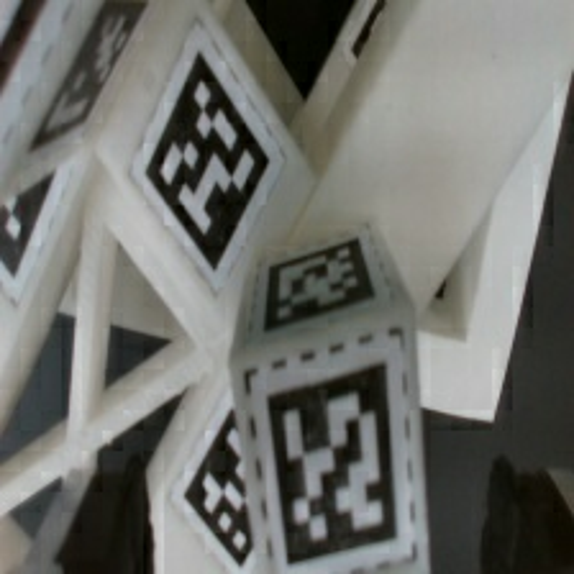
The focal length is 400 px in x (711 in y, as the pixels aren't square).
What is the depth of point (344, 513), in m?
0.073
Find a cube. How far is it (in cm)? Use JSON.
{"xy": [326, 388], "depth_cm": 6.8}
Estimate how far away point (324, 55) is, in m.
0.179
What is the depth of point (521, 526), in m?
0.073
